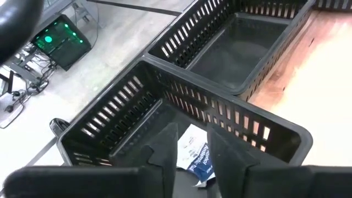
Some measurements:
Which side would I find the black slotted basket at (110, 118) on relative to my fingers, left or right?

left

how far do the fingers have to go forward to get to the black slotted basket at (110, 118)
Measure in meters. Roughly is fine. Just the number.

0.07

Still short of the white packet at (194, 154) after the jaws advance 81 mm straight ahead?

no

